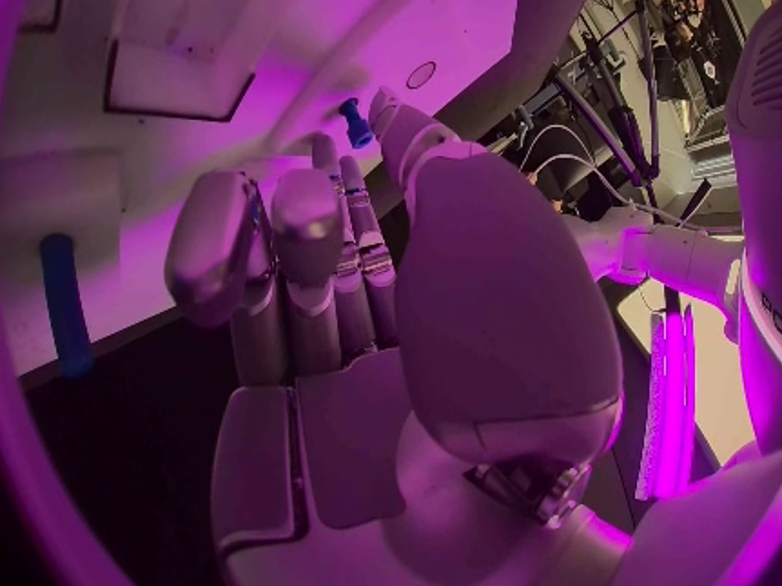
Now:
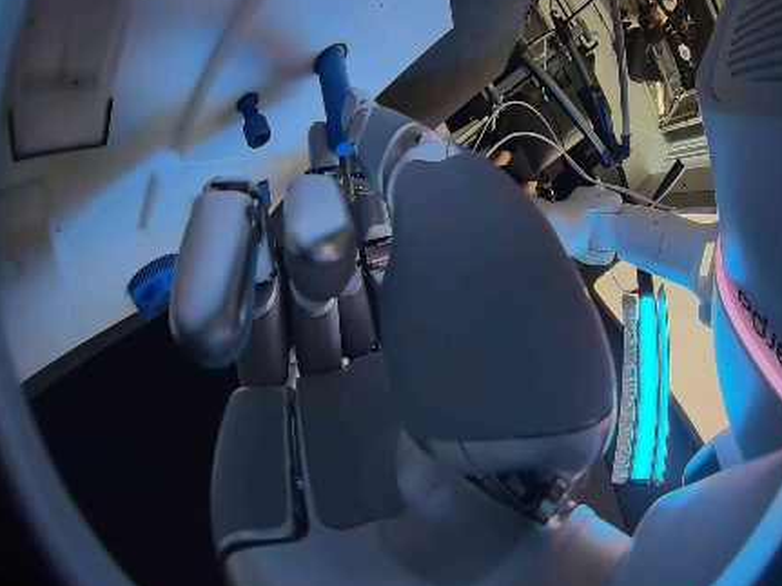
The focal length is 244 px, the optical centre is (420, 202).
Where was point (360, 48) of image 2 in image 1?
[446, 67]
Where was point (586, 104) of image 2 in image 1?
[617, 124]
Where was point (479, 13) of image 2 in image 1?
[531, 39]
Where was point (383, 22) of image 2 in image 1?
[464, 46]
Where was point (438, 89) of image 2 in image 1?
[484, 108]
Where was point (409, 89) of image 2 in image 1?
[463, 107]
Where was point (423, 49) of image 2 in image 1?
[484, 71]
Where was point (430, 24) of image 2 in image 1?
[495, 49]
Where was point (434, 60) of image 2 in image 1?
[488, 81]
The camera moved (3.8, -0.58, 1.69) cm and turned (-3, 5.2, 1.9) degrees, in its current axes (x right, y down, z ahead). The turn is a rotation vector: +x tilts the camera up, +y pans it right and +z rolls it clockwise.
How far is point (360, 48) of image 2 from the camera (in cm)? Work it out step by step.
Same point in image 1: (446, 67)
Lens distortion: too large to triangulate
Depth by eye ≈ 14.3 cm
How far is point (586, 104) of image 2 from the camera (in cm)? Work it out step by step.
Same point in image 1: (617, 124)
Lens distortion: too large to triangulate
Depth by eye ≈ 58.1 cm
